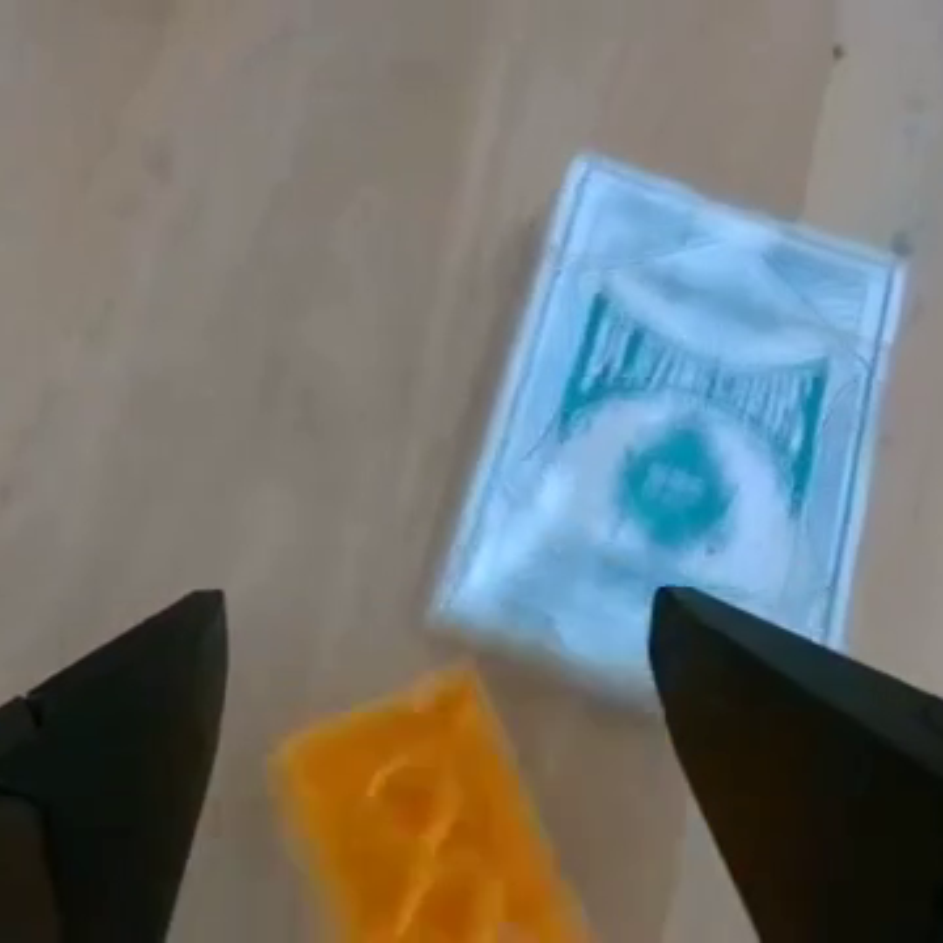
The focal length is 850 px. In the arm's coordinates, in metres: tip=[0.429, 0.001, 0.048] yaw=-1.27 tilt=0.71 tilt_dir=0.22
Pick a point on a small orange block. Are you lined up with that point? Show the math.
Small orange block: pixel (436, 813)
Where the gripper would land if lowered straight down: (398, 663)
Offset right in the image: about 0.003 m
Offset up in the image: about -0.023 m
Image right, in the arm's axes = (cos(yaw), sin(yaw)) = (cos(-1.27), sin(-1.27)) = (0.296, -0.955)
Image up, in the arm's axes = (-sin(yaw), cos(yaw)) = (0.955, 0.296)
Move = offset right * image right + offset up * image up = 0.003 * (0.296, -0.955) + (-0.023) * (0.955, 0.296) = (-0.021, -0.010) m
Target = tip + move = (0.429, 0.001) + (-0.021, -0.010) = (0.408, -0.009) m
Length of the move = sqrt((-0.021)^2 + (-0.010)^2) = 0.023 m
Lined up (within 0.02 m)? 0.023 >= 0.02, so no
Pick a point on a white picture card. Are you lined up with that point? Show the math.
White picture card: pixel (682, 472)
Where the gripper would land if lowered straight down: (398, 663)
Offset right in the image: about 0.046 m
Offset up in the image: about 0.029 m
Image right, in the arm's axes = (cos(yaw), sin(yaw)) = (cos(-1.27), sin(-1.27)) = (0.296, -0.955)
Image up, in the arm's axes = (-sin(yaw), cos(yaw)) = (0.955, 0.296)
Move = offset right * image right + offset up * image up = 0.046 * (0.296, -0.955) + 0.029 * (0.955, 0.296) = (0.041, -0.035) m
Target = tip + move = (0.429, 0.001) + (0.041, -0.035) = (0.470, -0.034) m
Length of the move = sqrt(0.041^2 + (-0.035)^2) = 0.054 m
Lined up (within 0.02 m)? 0.054 >= 0.02, so no
